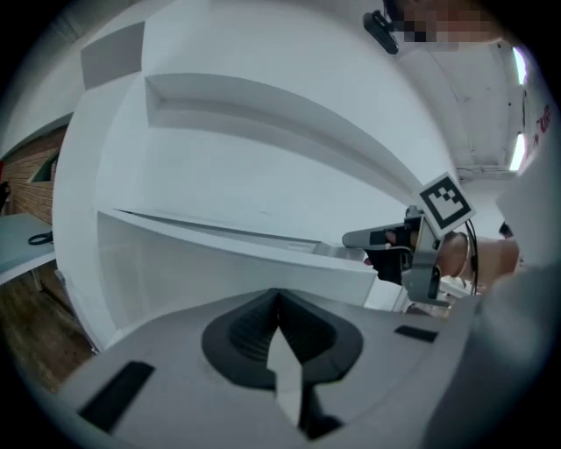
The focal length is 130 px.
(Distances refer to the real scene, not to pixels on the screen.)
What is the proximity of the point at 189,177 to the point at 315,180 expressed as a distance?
53.0cm

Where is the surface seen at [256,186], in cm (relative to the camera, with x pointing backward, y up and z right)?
(-51.1, 15.4, -9.3)

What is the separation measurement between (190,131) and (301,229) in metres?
0.633

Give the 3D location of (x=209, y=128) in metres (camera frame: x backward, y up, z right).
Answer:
(-0.424, 0.387, -0.283)

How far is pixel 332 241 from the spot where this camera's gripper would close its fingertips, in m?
0.608

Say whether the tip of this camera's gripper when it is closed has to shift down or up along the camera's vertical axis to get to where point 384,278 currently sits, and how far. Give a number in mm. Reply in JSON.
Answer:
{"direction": "down", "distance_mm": 33}

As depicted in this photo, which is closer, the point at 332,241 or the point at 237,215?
the point at 237,215

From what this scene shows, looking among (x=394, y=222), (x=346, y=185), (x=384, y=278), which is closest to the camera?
(x=384, y=278)

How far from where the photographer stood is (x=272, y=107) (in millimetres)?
439

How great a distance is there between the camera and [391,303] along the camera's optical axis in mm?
952

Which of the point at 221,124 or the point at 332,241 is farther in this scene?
the point at 332,241

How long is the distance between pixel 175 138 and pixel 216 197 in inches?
12.05

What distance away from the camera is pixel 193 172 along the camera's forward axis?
1.418ft

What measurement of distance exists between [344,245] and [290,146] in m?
0.502

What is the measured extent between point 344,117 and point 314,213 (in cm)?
43.5

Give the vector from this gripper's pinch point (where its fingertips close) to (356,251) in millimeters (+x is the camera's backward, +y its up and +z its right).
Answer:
(-105, 6, 129)

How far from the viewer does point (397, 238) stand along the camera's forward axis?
0.469ft

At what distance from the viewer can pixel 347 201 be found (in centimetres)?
65.7

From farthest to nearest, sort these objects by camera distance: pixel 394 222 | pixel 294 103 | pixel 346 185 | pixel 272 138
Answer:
pixel 394 222 > pixel 346 185 > pixel 272 138 > pixel 294 103

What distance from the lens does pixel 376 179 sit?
716 mm

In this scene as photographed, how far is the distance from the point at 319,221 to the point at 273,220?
228mm

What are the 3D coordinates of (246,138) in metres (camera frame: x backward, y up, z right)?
(-0.474, 0.350, -0.133)

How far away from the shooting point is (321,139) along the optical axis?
570 mm

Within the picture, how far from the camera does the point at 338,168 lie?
2.027ft

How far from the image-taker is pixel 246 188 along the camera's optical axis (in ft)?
1.645

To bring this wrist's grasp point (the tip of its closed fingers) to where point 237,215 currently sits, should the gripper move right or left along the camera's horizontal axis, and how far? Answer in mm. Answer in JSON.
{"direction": "left", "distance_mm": 174}

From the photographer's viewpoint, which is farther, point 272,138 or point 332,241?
point 332,241
